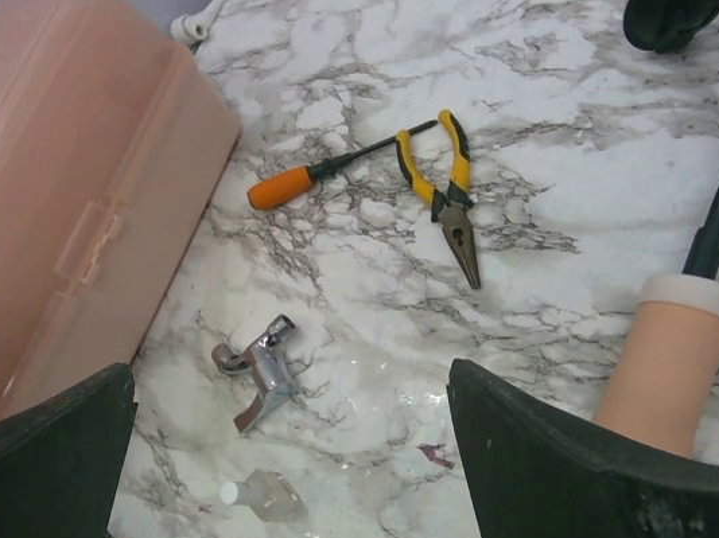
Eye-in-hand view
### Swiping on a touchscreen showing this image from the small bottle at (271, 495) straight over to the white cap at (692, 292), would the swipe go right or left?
Right

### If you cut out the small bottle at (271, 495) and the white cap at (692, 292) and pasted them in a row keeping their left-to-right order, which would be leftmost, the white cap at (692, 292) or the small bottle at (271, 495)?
The small bottle

